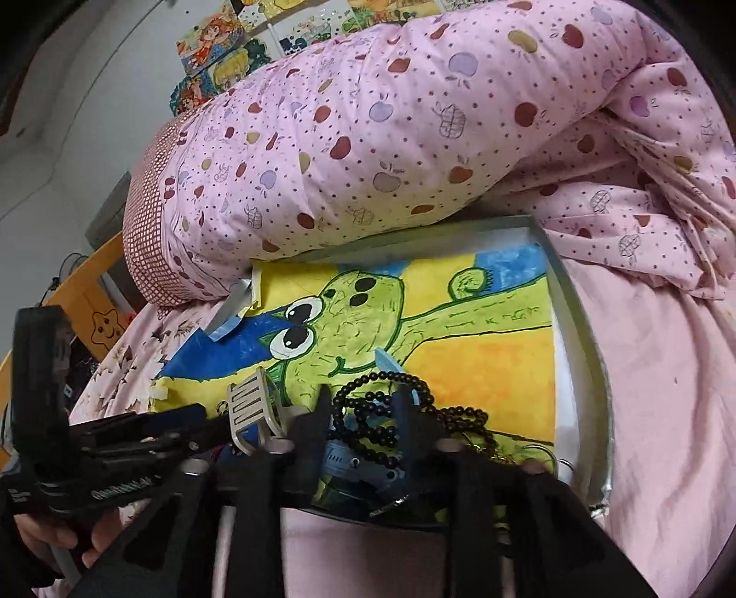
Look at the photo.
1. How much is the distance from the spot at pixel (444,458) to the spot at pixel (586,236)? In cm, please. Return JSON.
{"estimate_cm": 22.5}
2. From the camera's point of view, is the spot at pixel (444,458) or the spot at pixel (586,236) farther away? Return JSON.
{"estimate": "spot at pixel (586,236)"}
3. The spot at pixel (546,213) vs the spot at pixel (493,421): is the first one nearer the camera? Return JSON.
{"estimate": false}
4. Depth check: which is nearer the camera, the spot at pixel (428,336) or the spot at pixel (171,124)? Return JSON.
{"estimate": "spot at pixel (428,336)"}
